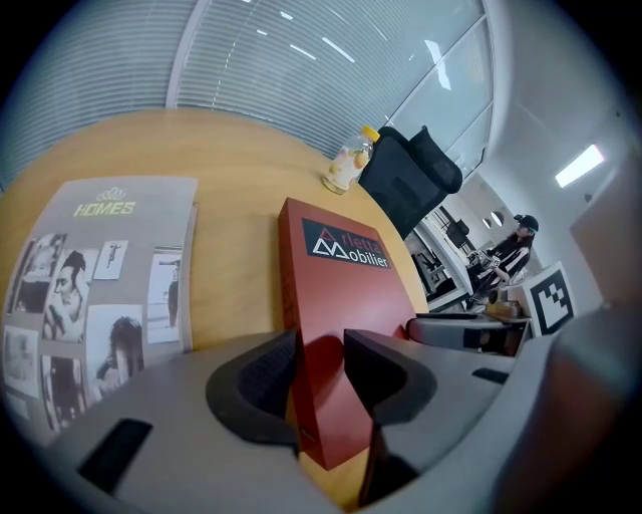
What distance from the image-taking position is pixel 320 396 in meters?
0.084

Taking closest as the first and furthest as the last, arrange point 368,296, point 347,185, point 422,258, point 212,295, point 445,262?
point 212,295, point 368,296, point 347,185, point 445,262, point 422,258

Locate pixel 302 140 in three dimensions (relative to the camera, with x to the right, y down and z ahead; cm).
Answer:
(-9.2, -61.8, 68.2)

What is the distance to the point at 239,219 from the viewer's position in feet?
0.557

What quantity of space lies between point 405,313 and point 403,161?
2.259 feet

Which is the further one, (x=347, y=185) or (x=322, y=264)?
(x=347, y=185)

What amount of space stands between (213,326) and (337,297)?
103 mm

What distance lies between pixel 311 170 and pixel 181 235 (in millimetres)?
373

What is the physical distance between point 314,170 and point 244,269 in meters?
0.362

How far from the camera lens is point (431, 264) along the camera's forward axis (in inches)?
88.23

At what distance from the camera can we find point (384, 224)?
421 mm

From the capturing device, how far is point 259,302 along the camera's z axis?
0.129 meters

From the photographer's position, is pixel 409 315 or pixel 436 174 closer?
pixel 409 315

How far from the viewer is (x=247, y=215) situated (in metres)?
0.179

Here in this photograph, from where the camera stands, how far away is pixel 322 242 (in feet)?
0.476

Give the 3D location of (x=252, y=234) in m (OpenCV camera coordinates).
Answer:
(-0.079, -0.027, 0.167)

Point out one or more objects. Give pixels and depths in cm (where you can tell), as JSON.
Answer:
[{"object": "thick red book", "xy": [336, 292], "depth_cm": 12.5}, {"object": "thin grey photo-covered book", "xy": [109, 281]}]

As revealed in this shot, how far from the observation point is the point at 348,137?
0.767m
